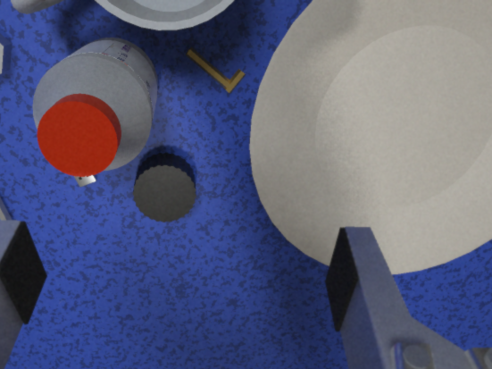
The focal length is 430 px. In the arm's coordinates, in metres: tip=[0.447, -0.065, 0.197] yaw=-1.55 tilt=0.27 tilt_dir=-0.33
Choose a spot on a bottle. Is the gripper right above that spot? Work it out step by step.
Bottle: at (95, 107)
Going straight down, the gripper lands at: (180, 100)
Offset right in the image ≈ -0.032 m
Offset up in the image ≈ 0.023 m
Image right, in the arm's axes = (cos(yaw), sin(yaw)) = (cos(-1.55), sin(-1.55)) = (0.021, -1.000)
Image up, in the arm's axes = (-sin(yaw), cos(yaw)) = (1.000, 0.021)
Move = offset right * image right + offset up * image up = -0.032 * (0.021, -1.000) + 0.023 * (1.000, 0.021) = (0.022, 0.032) m
Goal = tip + move = (0.447, -0.065) + (0.022, 0.032) = (0.469, -0.033) m
Length of the move = sqrt(0.022^2 + 0.032^2) = 0.039 m
Lined up (within 0.02 m)? 0.039 >= 0.02, so no
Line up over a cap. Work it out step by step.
Cap: at (164, 188)
Going straight down, the gripper lands at: (180, 100)
Offset right in the image ≈ -0.012 m
Offset up in the image ≈ -0.049 m
Image right, in the arm's axes = (cos(yaw), sin(yaw)) = (cos(-1.55), sin(-1.55)) = (0.021, -1.000)
Image up, in the arm's axes = (-sin(yaw), cos(yaw)) = (1.000, 0.021)
Move = offset right * image right + offset up * image up = -0.012 * (0.021, -1.000) + (-0.049) * (1.000, 0.021) = (-0.049, 0.011) m
Goal = tip + move = (0.447, -0.065) + (-0.049, 0.011) = (0.398, -0.054) m
Length of the move = sqrt((-0.049)^2 + 0.011^2) = 0.050 m
Lined up before the move (within 0.02 m)? 0.050 >= 0.02, so no
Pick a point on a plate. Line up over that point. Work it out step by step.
Plate: at (383, 128)
Going straight down, the gripper lands at: (180, 100)
Offset right in the image ≈ 0.133 m
Offset up in the image ≈ -0.019 m
Image right, in the arm's axes = (cos(yaw), sin(yaw)) = (cos(-1.55), sin(-1.55)) = (0.021, -1.000)
Image up, in the arm's axes = (-sin(yaw), cos(yaw)) = (1.000, 0.021)
Move = offset right * image right + offset up * image up = 0.133 * (0.021, -1.000) + (-0.019) * (1.000, 0.021) = (-0.016, -0.133) m
Goal = tip + move = (0.447, -0.065) + (-0.016, -0.133) = (0.431, -0.198) m
Length of the move = sqrt((-0.016)^2 + (-0.133)^2) = 0.134 m
Lined up before the move (within 0.02 m)? 0.134 >= 0.02, so no
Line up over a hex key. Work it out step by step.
Hex key: at (214, 71)
Going straight down, the gripper lands at: (180, 100)
Offset right in the image ≈ 0.020 m
Offset up in the image ≈ 0.019 m
Image right, in the arm's axes = (cos(yaw), sin(yaw)) = (cos(-1.55), sin(-1.55)) = (0.021, -1.000)
Image up, in the arm's axes = (-sin(yaw), cos(yaw)) = (1.000, 0.021)
Move = offset right * image right + offset up * image up = 0.020 * (0.021, -1.000) + 0.019 * (1.000, 0.021) = (0.019, -0.020) m
Goal = tip + move = (0.447, -0.065) + (0.019, -0.020) = (0.466, -0.085) m
Length of the move = sqrt(0.019^2 + (-0.020)^2) = 0.028 m
Lined up before the move (within 0.02 m)? 0.028 >= 0.02, so no
